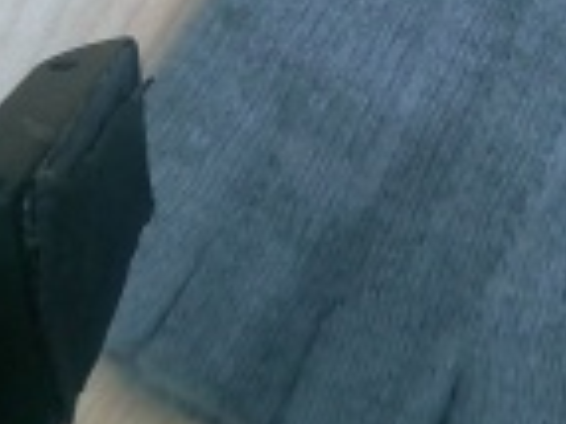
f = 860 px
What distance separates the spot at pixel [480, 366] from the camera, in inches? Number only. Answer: 5.4
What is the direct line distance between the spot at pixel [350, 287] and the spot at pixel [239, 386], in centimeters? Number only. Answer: 2.3
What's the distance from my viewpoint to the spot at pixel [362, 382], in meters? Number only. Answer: 0.139
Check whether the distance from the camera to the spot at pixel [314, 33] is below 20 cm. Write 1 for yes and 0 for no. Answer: 1
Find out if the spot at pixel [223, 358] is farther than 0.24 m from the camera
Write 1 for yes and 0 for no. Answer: 0
